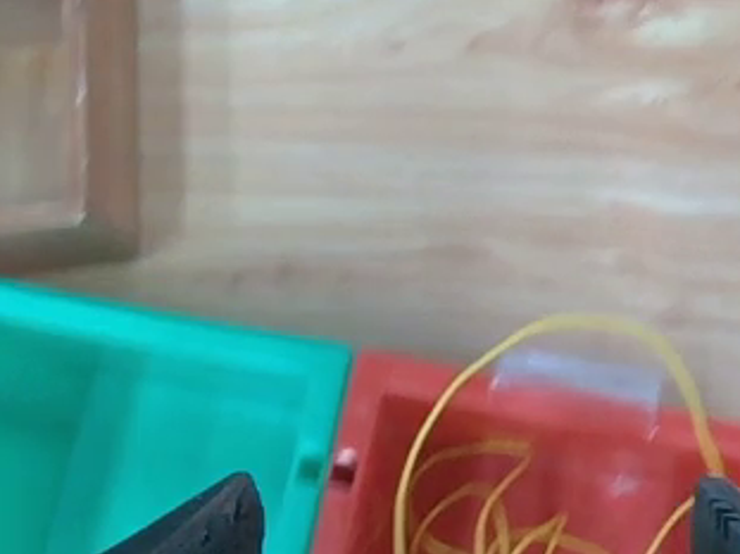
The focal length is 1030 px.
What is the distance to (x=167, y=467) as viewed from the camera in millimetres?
367

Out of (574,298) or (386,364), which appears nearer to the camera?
(386,364)

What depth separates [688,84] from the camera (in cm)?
37.0

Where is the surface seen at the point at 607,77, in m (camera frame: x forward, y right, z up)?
(0.378, 0.089, 0.074)

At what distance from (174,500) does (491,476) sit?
0.365ft

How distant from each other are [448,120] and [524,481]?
137 mm

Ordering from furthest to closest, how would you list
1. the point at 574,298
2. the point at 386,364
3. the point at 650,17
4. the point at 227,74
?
the point at 227,74
the point at 650,17
the point at 574,298
the point at 386,364

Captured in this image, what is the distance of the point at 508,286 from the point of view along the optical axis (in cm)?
36.3

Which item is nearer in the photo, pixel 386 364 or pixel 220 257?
pixel 386 364

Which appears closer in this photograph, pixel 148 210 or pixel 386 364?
pixel 386 364

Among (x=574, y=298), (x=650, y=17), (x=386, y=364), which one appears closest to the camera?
(x=386, y=364)

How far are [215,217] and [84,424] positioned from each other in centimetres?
8.8

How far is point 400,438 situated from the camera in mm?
294

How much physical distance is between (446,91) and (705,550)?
27.8 cm

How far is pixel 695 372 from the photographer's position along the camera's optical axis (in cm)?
34.1

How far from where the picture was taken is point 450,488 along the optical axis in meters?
0.338

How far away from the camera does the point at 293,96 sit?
400 millimetres

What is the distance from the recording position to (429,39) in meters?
0.396

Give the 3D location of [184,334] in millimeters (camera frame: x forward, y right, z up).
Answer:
(297, -51, -17)

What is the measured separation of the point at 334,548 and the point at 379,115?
0.179 metres

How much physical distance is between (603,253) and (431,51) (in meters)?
0.102

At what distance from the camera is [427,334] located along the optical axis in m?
0.364

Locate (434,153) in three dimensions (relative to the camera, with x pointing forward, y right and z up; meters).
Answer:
(0.383, 0.025, 0.045)
